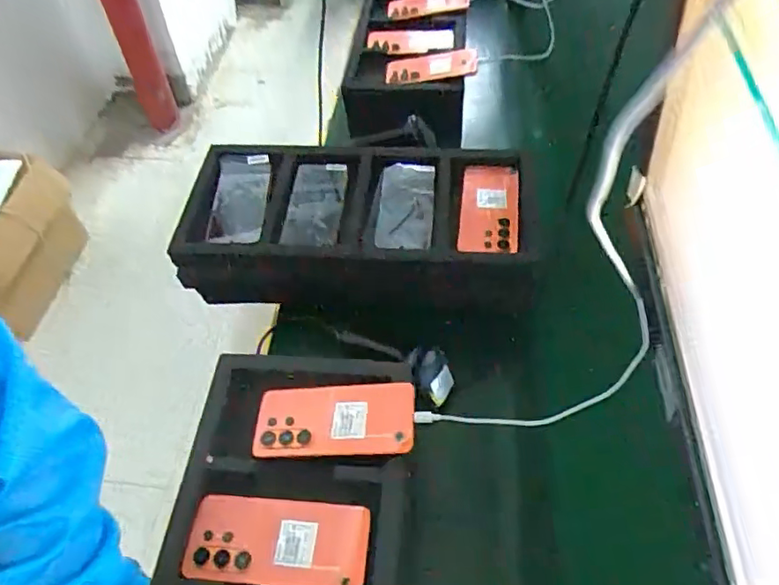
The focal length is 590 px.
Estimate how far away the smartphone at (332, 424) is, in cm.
61.5
